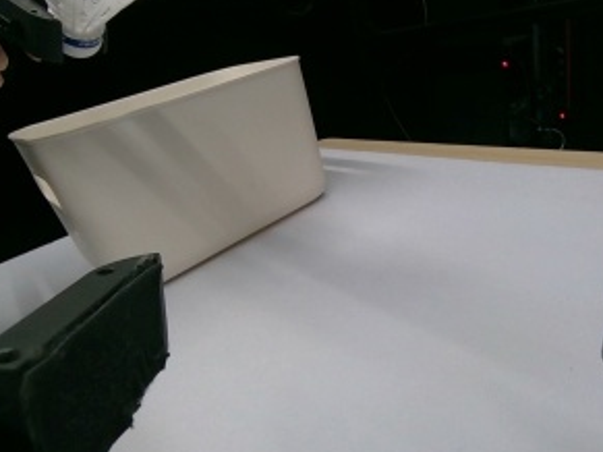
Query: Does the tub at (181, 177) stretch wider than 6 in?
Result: yes
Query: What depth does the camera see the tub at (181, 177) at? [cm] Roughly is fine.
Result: It's roughly 39 cm from the lens.
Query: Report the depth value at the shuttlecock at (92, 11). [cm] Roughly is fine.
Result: It's roughly 23 cm from the lens.
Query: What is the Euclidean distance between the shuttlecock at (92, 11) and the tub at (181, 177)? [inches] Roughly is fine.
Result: They're about 7 in apart.
